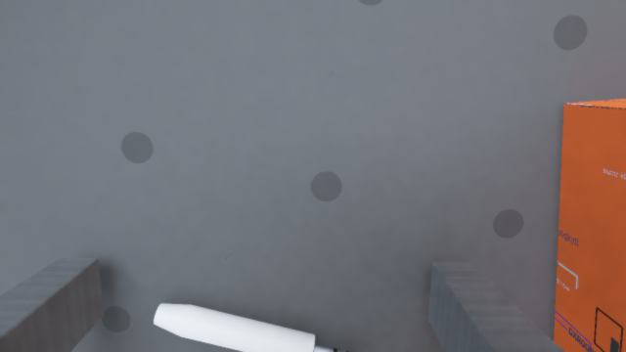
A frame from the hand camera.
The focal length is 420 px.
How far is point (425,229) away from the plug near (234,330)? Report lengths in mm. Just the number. 52
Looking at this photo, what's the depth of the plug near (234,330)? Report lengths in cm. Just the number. 9.9
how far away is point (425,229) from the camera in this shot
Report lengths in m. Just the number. 0.101
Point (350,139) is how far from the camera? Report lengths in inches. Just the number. 3.8
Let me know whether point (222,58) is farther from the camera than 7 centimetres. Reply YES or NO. YES
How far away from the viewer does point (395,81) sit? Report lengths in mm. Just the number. 93
